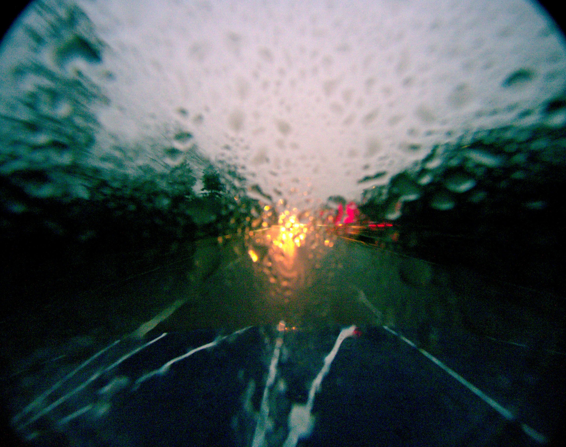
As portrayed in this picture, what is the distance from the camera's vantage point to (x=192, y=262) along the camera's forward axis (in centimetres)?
1007

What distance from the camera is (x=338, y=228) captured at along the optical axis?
85.8 feet

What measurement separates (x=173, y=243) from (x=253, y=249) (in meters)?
14.1

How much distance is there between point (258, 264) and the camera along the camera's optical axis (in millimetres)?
8348

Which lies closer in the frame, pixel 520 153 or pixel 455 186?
pixel 520 153

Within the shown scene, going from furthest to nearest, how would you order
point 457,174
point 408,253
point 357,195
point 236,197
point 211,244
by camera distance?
point 236,197
point 457,174
point 357,195
point 211,244
point 408,253

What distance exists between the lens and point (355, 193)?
21.1 metres

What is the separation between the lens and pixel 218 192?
45.3 metres

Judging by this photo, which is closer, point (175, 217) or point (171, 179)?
point (171, 179)

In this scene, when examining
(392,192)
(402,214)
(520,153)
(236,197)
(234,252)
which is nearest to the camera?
(234,252)

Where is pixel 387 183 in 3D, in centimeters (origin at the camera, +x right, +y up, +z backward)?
(2658, 1094, -5098)

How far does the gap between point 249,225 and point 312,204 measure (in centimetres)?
4434

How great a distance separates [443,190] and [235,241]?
35.0 meters

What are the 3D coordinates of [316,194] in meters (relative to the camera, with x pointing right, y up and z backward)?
(3.62, 3.42, -21.89)

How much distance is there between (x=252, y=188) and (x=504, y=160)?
4442 centimetres

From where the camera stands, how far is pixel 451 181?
30.9 metres

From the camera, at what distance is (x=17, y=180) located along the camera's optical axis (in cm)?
758

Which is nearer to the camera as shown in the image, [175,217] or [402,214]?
[175,217]

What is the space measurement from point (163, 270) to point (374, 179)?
19.5 m

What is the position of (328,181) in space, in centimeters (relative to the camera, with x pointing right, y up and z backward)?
(478, 474, -2148)

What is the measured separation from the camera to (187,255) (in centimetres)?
1242

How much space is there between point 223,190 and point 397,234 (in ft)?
151

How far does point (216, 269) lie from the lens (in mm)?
7931
